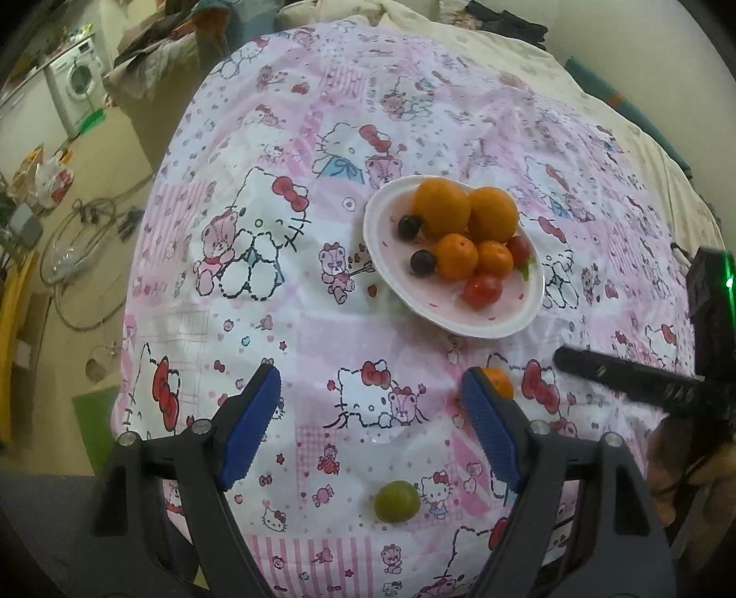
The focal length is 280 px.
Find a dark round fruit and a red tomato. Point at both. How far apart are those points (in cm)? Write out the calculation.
Dark round fruit: pixel (422, 262), depth ≈ 25.0 cm
Red tomato: pixel (484, 289), depth ≈ 23.9 cm
Offset across the image ≈ 6.0 cm
Depth offset = 25.0 − 23.9 = 1.1 cm
Total distance = √(offset across the image² + depth offset²) = √(6.0² + 1.1²) = 6.1 cm
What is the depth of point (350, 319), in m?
0.223
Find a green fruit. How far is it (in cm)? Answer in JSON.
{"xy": [397, 503], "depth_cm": 14.5}
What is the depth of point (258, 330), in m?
0.196
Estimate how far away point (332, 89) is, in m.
0.363
